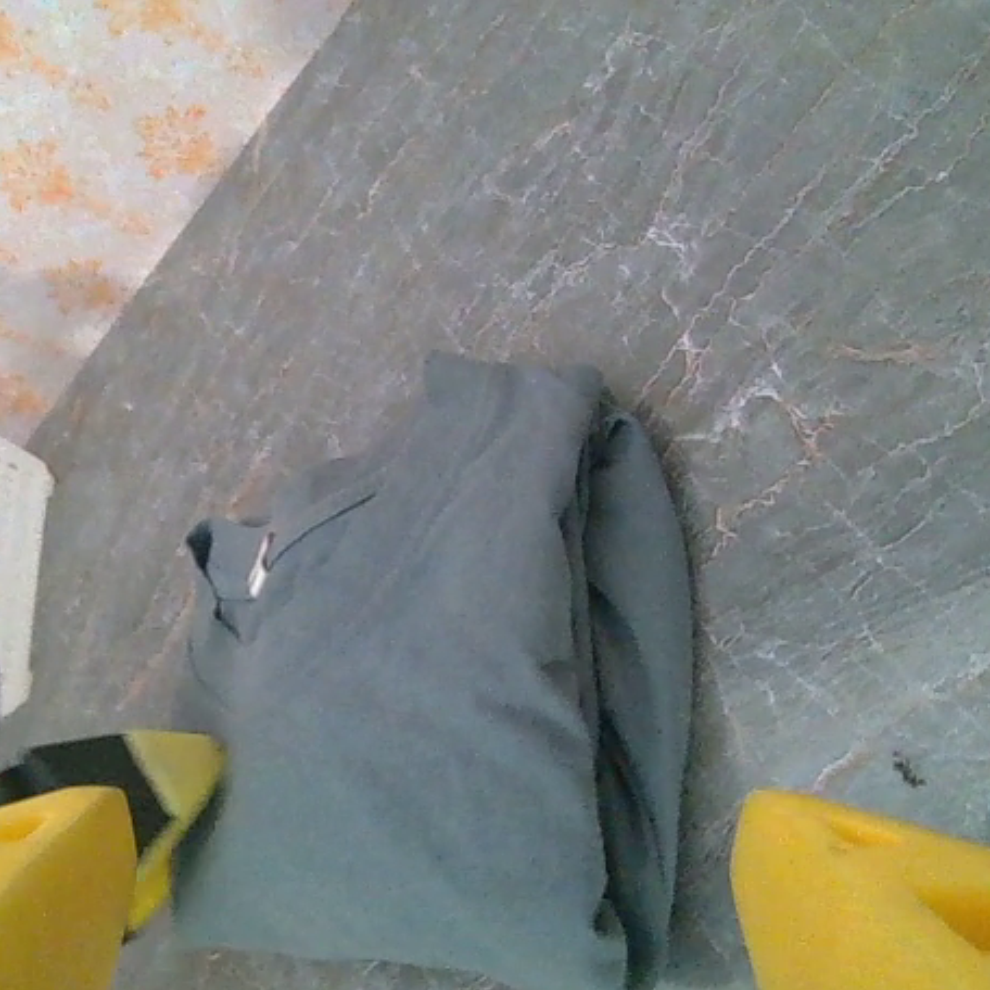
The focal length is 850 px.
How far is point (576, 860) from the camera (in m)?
0.199
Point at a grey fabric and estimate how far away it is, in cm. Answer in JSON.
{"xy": [446, 691], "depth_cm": 24.0}
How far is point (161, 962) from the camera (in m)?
0.386
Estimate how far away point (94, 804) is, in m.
0.086
